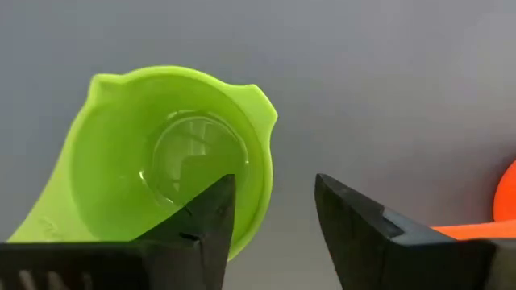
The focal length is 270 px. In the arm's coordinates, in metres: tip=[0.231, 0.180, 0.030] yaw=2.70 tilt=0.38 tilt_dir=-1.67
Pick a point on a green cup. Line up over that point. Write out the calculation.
Green cup: at (171, 130)
Going straight down, the gripper lands at: (285, 177)
Gap right in the image ≈ -0.058 m
Gap up in the image ≈ 0.027 m
Image right, in the arm's axes = (cos(yaw), sin(yaw)) = (cos(2.70), sin(2.70)) = (-0.904, 0.427)
Image up, in the arm's axes = (-sin(yaw), cos(yaw)) = (-0.427, -0.904)
Move = gap right · image right + gap up · image up = -0.058 · (-0.904, 0.427) + 0.027 · (-0.427, -0.904) = (0.041, -0.049) m
Target = tip + move = (0.231, 0.180) + (0.041, -0.049) = (0.272, 0.131) m
Length of the move = √(0.041² + (-0.049)²) = 0.064 m
Lined up before moving (within 0.02 m)? 0.064 ≥ 0.02, so no
